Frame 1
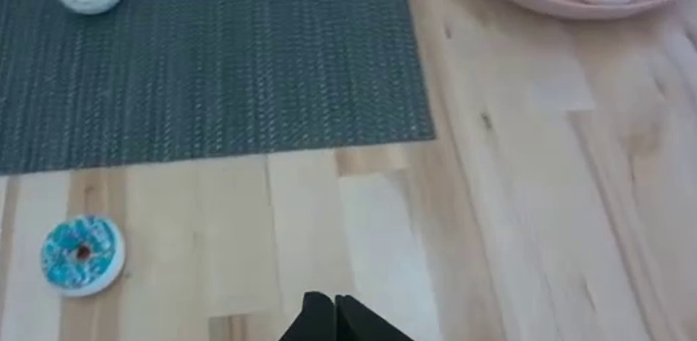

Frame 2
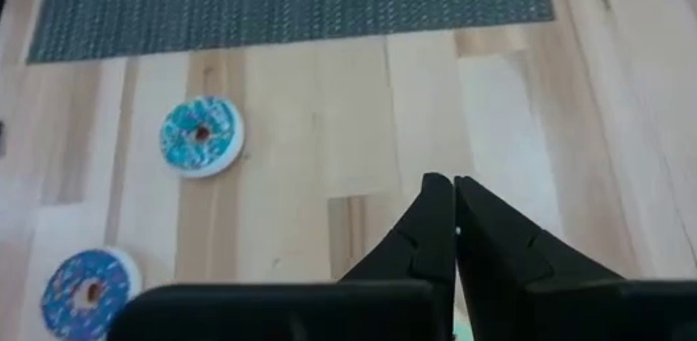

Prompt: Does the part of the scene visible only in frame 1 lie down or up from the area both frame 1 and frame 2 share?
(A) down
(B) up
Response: B

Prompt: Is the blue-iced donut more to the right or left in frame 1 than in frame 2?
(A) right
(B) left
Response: B

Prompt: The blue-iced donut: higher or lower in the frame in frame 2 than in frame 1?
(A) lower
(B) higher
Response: B

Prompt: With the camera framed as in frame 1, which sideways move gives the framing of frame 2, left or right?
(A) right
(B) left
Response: B

